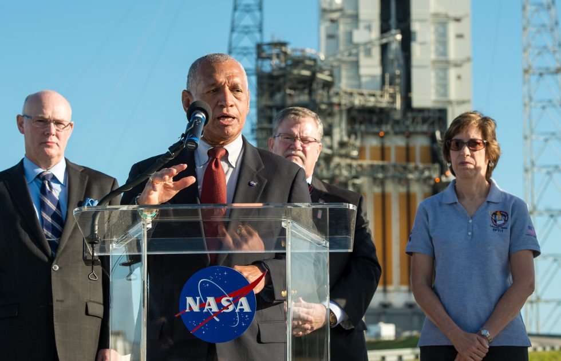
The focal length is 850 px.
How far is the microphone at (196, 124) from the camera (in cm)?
325.7
